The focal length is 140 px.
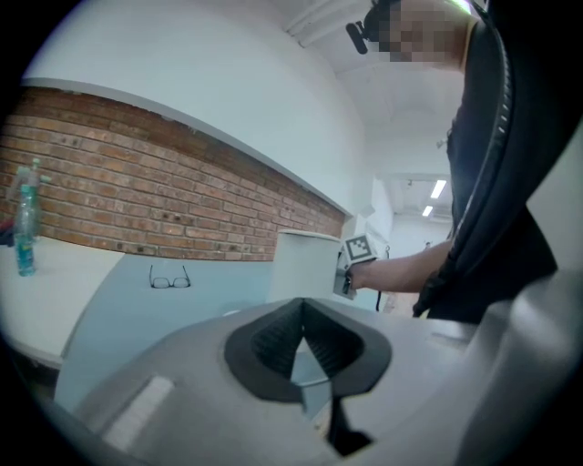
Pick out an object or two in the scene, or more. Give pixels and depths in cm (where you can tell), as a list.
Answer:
- table [119,319]
- kettle [304,264]: 22.7 cm
- bottle [26,232]
- brick wall [136,200]

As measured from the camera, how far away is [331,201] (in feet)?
4.61

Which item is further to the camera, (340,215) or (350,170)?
(340,215)

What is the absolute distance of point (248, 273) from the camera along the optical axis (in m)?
0.69

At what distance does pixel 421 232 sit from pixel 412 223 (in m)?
0.44

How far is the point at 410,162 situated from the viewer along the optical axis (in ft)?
4.63

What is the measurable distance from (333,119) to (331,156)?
0.46m

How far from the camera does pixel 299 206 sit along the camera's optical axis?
1192mm

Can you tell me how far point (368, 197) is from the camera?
1.73m

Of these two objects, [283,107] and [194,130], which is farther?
[283,107]

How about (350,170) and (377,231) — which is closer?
(350,170)

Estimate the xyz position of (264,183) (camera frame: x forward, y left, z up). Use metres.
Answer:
(0.906, 0.206, 0.328)

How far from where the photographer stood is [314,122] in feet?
3.26

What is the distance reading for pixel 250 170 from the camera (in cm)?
81.6

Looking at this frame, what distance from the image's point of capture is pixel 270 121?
0.71 meters

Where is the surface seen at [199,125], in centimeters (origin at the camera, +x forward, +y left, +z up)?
(47.7, 45.4, 50.4)

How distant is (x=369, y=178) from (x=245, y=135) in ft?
5.74

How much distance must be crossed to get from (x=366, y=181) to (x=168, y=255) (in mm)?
2219
